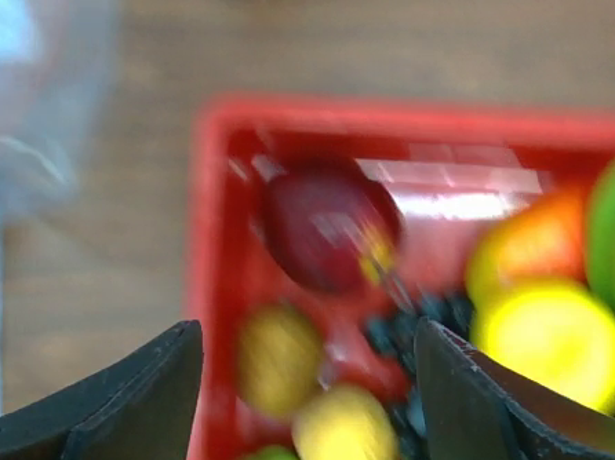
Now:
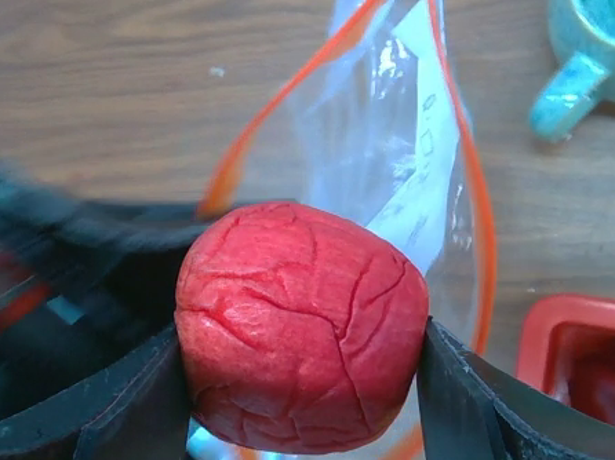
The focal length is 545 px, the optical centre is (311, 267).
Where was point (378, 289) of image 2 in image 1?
out of view
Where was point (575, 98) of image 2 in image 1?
out of view
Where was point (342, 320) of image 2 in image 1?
out of view
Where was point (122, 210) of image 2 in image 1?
moved
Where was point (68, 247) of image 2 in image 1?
moved
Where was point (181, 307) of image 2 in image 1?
moved
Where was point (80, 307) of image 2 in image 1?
moved
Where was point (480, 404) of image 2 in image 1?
on the gripper
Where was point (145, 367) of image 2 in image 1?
on the gripper
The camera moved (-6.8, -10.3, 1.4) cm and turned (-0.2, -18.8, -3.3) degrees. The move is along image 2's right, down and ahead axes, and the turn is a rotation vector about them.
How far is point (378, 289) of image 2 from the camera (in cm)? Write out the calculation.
In image 1: out of view, so can't triangulate
Estimated depth: about 12.9 cm
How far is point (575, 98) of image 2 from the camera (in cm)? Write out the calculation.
In image 1: out of view, so can't triangulate
Estimated depth: about 26.9 cm
